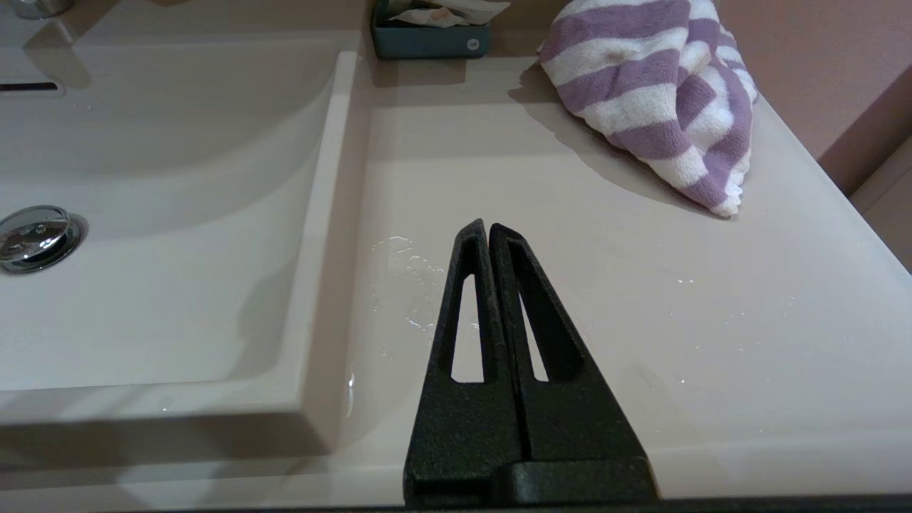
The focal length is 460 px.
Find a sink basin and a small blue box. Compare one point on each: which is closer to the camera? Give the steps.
Sink basin: pixel (236, 105), depth ~ 39.2 cm
Small blue box: pixel (416, 41), depth ~ 43.1 cm
Comparison: 39.2 < 43.1
Answer: sink basin
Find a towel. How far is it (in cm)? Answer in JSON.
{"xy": [638, 55], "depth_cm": 33.0}
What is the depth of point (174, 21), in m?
0.420
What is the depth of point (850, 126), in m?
0.554
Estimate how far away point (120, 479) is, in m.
0.234
